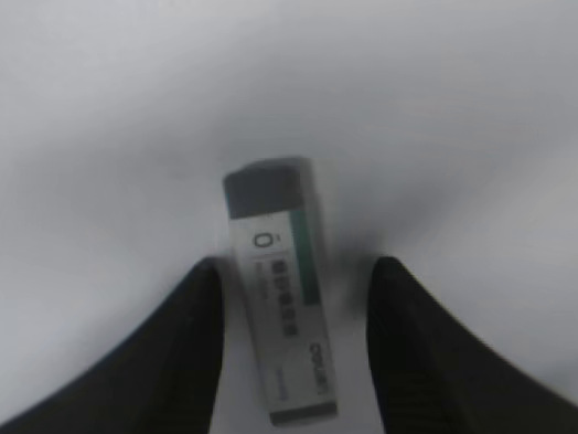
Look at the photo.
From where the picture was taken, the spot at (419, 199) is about 4.5 inches away.
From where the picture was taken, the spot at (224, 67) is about 4.1 inches away.
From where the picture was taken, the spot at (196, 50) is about 4.0 inches away.
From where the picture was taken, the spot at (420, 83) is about 4.2 inches away.
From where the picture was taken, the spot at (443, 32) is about 4.1 inches away.
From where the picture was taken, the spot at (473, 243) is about 4.7 inches away.
